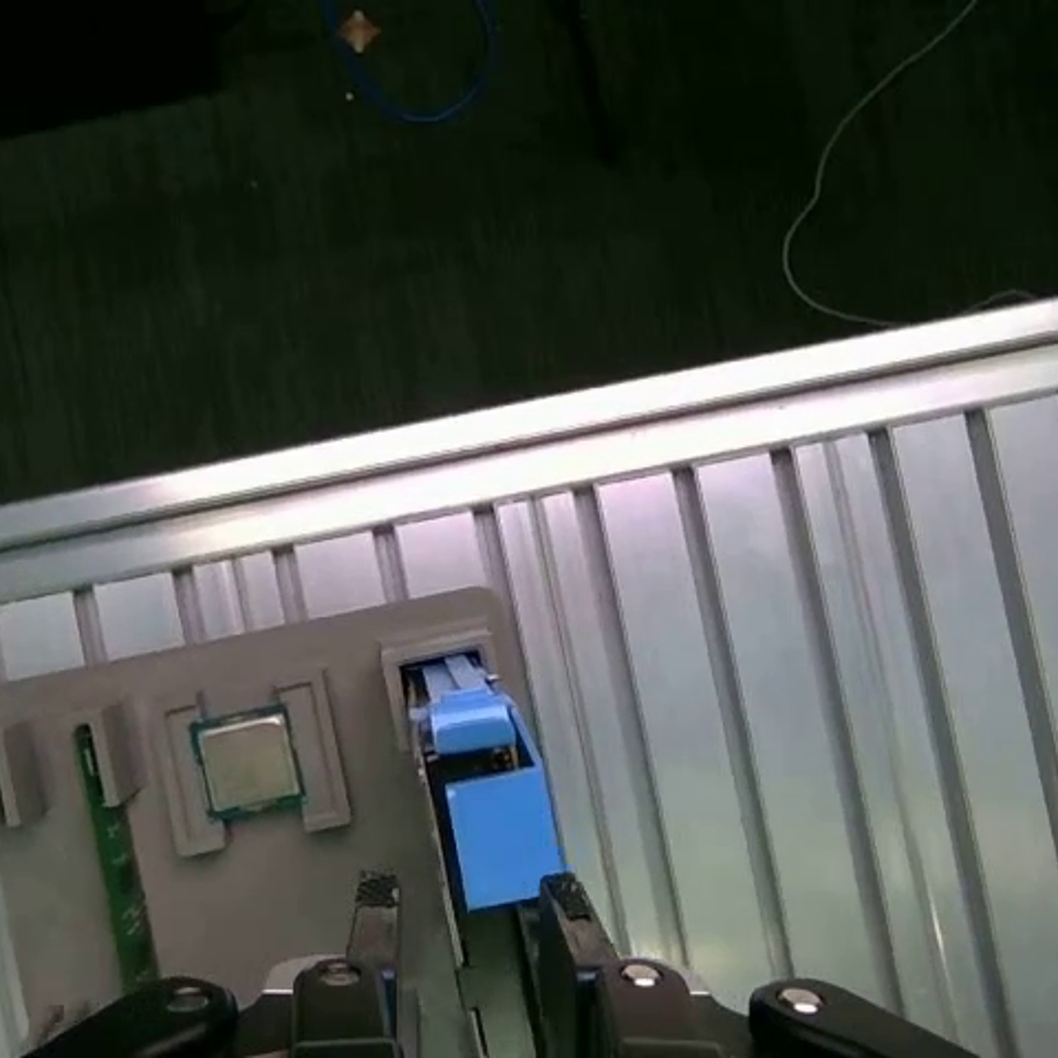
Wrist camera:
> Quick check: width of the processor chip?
Approximately 1.3 in.
